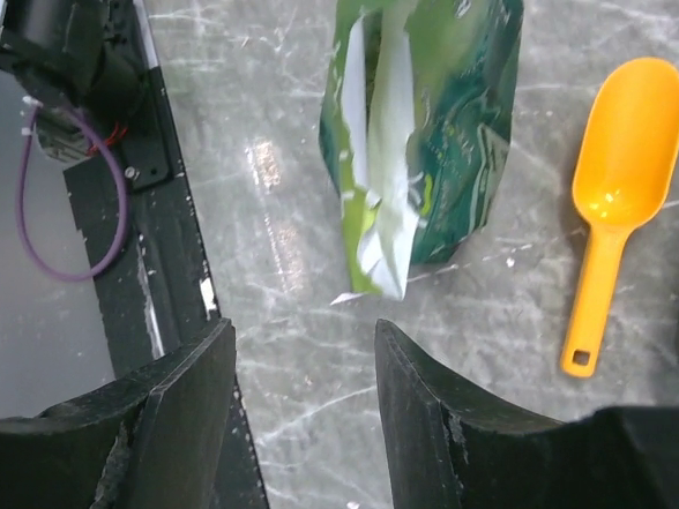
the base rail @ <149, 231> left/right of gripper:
left
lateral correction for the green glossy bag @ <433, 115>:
right
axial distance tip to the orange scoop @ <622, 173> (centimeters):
19.3
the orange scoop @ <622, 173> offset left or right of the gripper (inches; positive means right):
9.1
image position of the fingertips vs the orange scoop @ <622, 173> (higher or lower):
lower
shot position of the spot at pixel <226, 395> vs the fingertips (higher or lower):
lower
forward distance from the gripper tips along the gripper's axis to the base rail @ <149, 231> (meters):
0.230
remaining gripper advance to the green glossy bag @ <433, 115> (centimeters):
15.5
